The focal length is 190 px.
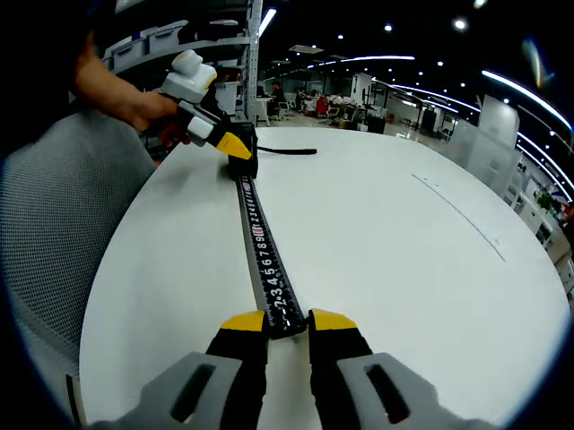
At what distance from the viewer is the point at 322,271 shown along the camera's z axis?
6.50 inches

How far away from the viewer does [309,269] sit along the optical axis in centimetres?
16.7

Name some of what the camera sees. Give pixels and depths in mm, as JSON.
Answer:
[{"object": "blade", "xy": [265, 255], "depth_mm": 160}, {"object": "case", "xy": [248, 165], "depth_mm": 272}]

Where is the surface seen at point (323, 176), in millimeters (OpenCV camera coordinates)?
(56, -76, 317)

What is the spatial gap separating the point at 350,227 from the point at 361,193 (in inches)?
3.58

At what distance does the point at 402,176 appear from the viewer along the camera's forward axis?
1.205 ft

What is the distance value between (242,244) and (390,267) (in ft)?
0.500

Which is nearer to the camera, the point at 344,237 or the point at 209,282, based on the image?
the point at 209,282

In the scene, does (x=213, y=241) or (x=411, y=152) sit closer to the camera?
(x=213, y=241)

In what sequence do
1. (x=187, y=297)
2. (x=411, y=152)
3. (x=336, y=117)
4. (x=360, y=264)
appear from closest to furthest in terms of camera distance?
(x=187, y=297) → (x=360, y=264) → (x=411, y=152) → (x=336, y=117)

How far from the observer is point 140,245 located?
0.553ft

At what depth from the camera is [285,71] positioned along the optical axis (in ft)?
16.066

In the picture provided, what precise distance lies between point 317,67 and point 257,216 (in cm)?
706.7

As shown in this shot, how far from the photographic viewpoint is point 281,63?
466.2cm

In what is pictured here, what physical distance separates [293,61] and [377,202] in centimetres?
689.0

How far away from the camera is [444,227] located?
0.756 feet

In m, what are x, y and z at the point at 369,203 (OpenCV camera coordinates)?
(0.114, -0.025, 0.260)

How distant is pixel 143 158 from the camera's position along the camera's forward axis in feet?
1.002
